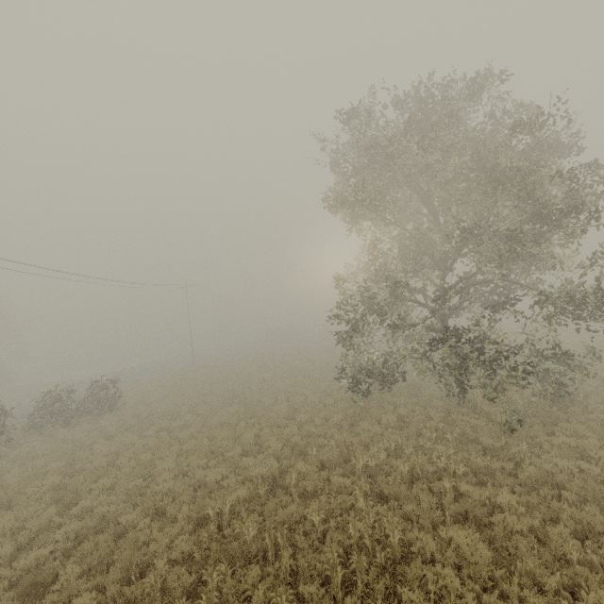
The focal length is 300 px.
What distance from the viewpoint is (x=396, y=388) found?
725 inches

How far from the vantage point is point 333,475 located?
9734 millimetres

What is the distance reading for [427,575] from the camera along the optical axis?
222 inches

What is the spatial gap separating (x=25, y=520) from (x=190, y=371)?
29.3 metres

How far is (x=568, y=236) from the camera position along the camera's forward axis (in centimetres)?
941

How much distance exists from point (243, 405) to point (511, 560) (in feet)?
51.8

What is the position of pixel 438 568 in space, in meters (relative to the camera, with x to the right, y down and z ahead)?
(2.52, 4.92, 5.57)

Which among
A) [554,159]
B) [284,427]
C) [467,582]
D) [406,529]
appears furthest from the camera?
[284,427]

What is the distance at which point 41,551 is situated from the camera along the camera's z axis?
7.35 m

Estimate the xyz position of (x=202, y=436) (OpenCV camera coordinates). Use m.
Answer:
(-4.87, 6.57, 14.76)

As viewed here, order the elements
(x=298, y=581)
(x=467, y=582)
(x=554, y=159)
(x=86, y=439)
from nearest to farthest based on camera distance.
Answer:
(x=467, y=582), (x=298, y=581), (x=554, y=159), (x=86, y=439)

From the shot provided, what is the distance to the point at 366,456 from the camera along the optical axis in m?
9.97

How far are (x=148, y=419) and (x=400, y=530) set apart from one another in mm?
16263

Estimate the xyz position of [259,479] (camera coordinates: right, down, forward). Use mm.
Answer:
(-1339, 5545, 9414)

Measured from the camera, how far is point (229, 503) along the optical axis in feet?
27.5

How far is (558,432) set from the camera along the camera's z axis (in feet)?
34.2

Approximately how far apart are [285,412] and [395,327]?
319 inches

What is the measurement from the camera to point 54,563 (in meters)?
7.29

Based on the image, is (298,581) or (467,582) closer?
(467,582)

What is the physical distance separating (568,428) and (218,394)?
2072 cm

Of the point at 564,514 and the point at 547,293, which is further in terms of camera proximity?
the point at 547,293

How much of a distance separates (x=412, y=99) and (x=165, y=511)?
18.2 m

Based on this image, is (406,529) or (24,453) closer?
(406,529)
